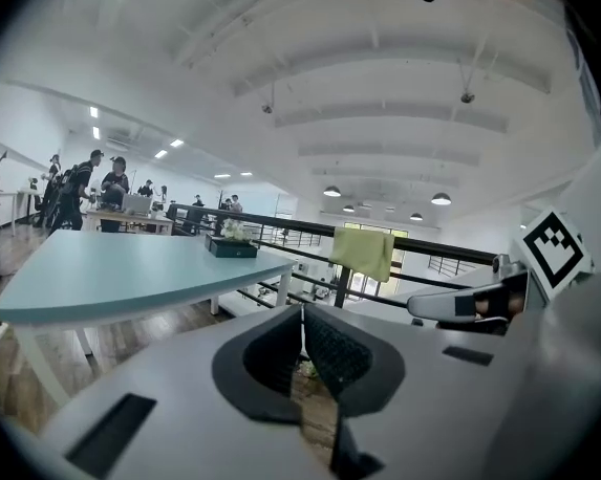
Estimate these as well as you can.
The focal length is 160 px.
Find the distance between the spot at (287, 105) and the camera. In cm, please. The spot at (287, 105) sits 285.6 centimeters from the camera.
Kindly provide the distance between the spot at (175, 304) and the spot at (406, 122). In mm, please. A string stretched from the spot at (175, 304) to the spot at (406, 122) would measure 4397 millimeters.
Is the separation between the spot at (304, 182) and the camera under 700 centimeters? Yes
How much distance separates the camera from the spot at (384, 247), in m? From where the picture was taken, the spot at (384, 247) is about 0.882 meters away.
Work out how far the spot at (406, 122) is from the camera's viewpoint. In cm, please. From where the picture was taken, the spot at (406, 122) is about 254.9 centimeters away.
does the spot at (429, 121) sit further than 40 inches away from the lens Yes
